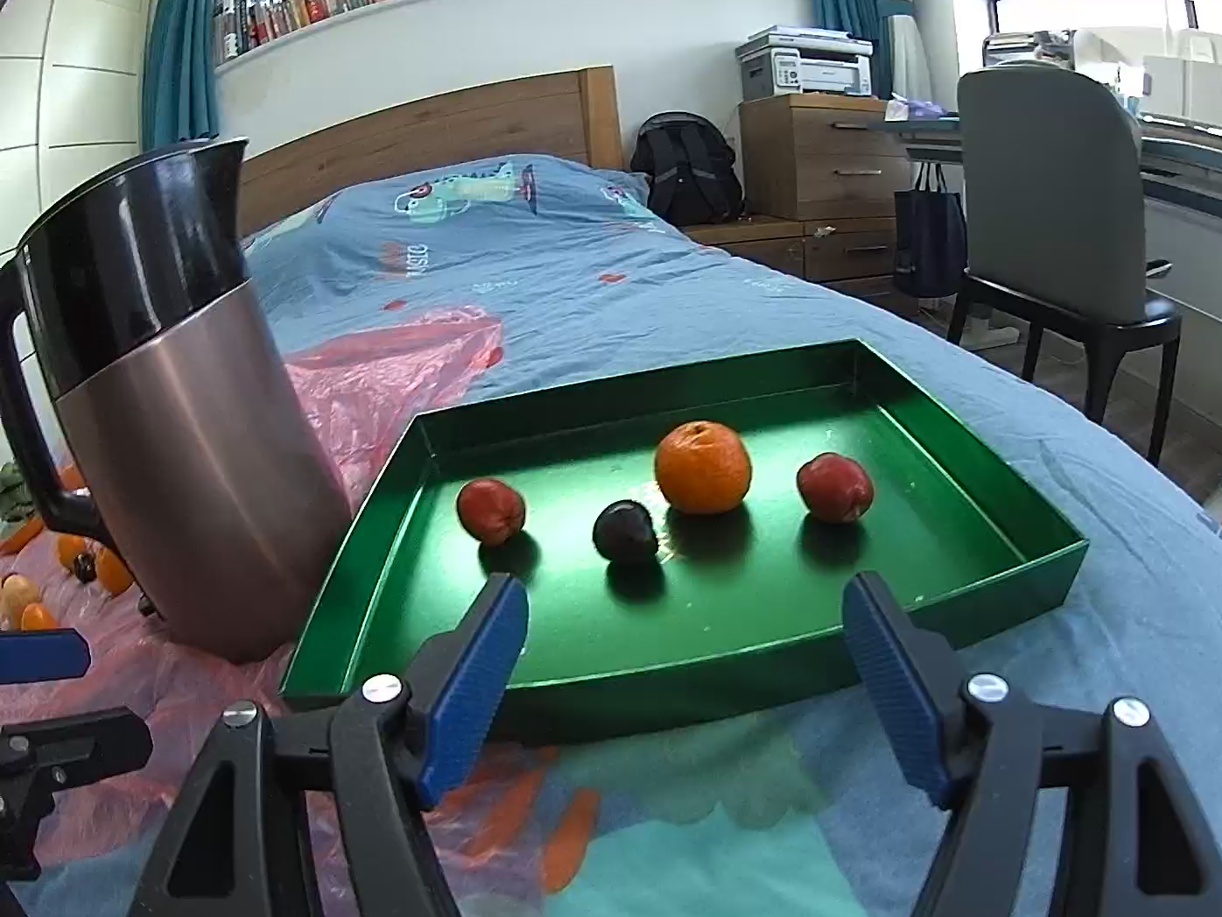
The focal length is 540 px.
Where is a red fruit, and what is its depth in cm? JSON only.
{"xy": [833, 483], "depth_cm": 22.1}
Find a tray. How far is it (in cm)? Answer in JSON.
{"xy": [732, 625], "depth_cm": 19.6}
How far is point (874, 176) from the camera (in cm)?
156.6
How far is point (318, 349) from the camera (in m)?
0.524
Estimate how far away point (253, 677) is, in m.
0.162
